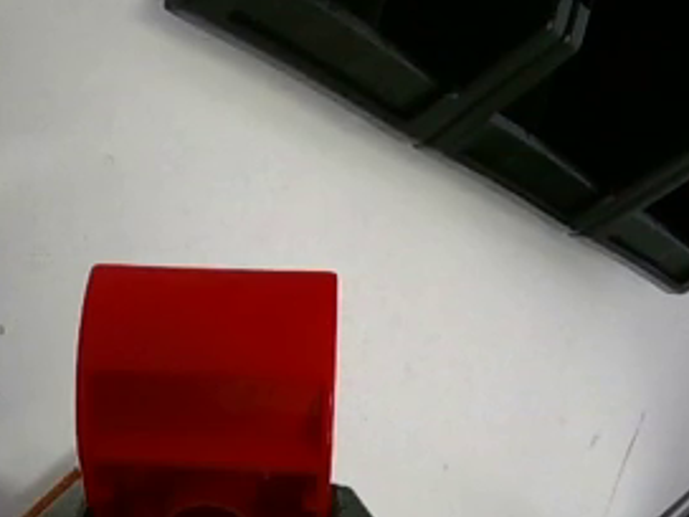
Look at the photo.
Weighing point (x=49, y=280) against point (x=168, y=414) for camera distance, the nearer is point (x=168, y=414).
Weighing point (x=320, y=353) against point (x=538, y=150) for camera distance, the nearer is point (x=320, y=353).
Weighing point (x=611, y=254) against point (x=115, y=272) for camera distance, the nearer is point (x=115, y=272).
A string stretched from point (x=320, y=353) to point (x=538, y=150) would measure 31.0 cm.
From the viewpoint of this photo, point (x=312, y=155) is 38.1 cm away.
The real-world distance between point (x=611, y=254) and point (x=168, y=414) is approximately 41.7 cm.
